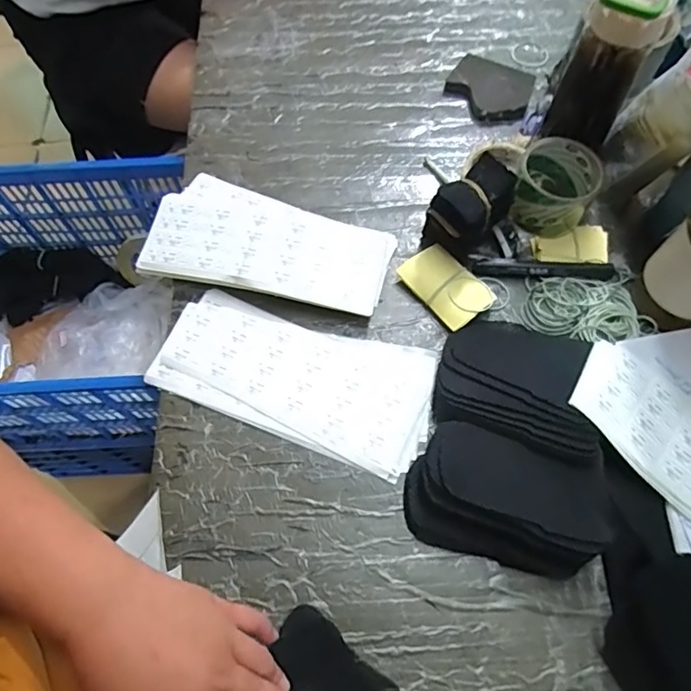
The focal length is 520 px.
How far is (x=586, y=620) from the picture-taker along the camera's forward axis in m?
0.43

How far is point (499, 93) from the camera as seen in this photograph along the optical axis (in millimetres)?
665

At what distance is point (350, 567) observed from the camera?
1.486 ft

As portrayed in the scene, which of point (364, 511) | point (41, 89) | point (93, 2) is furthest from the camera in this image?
point (41, 89)

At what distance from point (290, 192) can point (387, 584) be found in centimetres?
43.4

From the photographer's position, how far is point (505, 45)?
0.73 m

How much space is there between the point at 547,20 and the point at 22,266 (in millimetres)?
1022

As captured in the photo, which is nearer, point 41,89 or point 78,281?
point 78,281

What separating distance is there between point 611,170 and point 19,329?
42.37 inches

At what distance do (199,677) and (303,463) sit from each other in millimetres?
201

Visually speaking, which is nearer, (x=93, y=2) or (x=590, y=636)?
(x=590, y=636)

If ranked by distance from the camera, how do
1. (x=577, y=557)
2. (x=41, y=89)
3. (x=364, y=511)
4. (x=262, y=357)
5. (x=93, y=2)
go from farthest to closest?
(x=41, y=89) → (x=93, y=2) → (x=262, y=357) → (x=364, y=511) → (x=577, y=557)

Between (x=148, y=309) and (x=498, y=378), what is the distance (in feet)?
2.60

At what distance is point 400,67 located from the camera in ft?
2.31

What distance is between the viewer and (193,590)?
35.1 centimetres

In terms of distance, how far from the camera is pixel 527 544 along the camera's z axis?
1.403 ft

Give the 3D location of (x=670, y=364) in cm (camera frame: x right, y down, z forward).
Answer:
(31.8, 1.9, 51.1)

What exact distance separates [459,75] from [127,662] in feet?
2.33

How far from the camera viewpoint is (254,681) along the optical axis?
34.9cm

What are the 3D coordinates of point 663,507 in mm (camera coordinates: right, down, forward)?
(280, 142, 461)

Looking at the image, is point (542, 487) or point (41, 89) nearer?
point (542, 487)

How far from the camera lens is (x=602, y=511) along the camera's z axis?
16.55 inches

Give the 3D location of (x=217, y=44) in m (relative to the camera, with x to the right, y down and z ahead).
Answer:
(-0.180, -0.425, 0.737)
